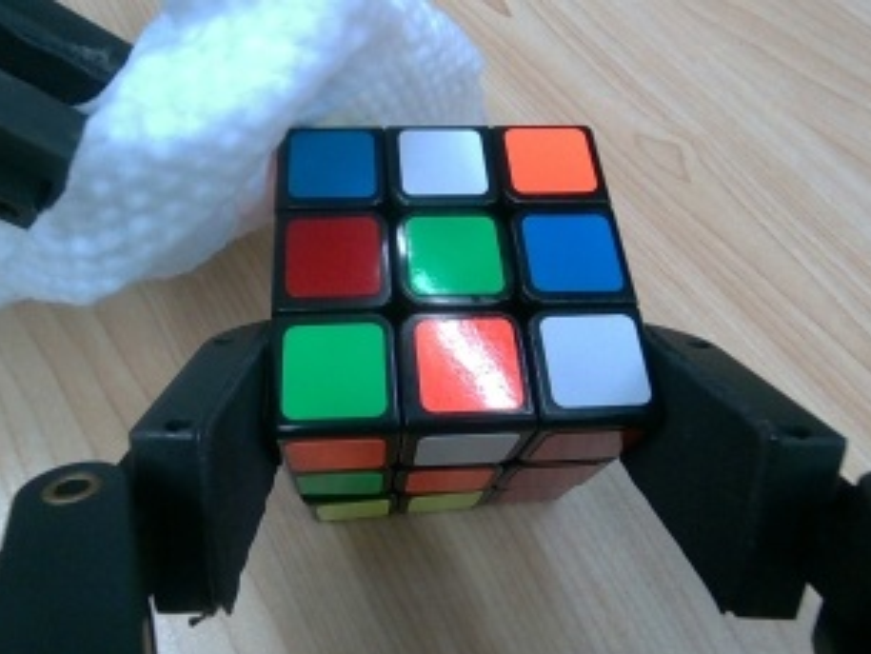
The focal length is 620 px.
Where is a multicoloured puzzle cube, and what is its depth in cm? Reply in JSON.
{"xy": [461, 395], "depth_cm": 8.0}
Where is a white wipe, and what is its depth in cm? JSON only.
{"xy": [247, 67], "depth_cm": 9.6}
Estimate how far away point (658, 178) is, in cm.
17.8
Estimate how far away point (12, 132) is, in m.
0.082
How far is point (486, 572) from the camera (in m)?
0.129
